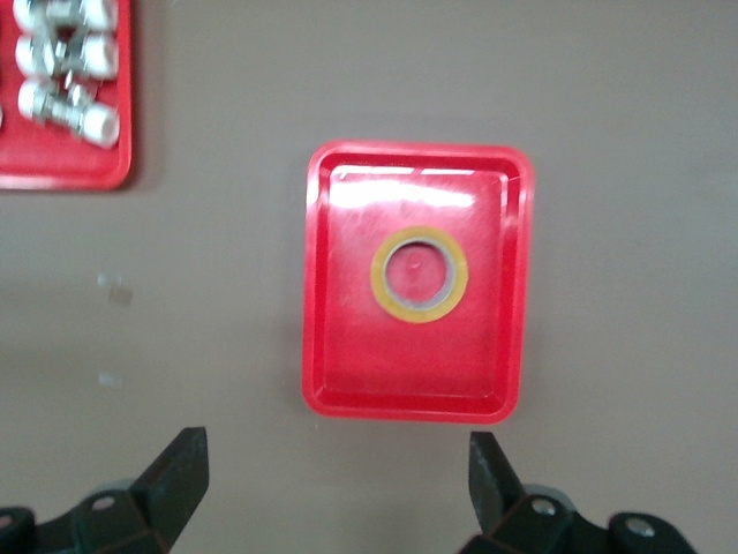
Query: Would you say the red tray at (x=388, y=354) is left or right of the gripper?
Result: Right for the red tray at (x=388, y=354).
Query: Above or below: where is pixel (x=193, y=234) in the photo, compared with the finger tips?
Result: In the photo, pixel (x=193, y=234) is above the finger tips.
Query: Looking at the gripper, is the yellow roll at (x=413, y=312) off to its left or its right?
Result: I'd say right.
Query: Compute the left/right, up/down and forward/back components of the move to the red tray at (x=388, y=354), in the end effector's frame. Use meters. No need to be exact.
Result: The gripper should go 0.04 m to the right, 0.08 m down and 0.40 m forward.
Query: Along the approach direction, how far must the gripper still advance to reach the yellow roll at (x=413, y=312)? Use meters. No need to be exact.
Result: 0.39 m more.
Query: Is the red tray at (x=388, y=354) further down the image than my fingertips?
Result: No.
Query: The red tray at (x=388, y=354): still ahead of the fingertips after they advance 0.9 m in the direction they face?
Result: no
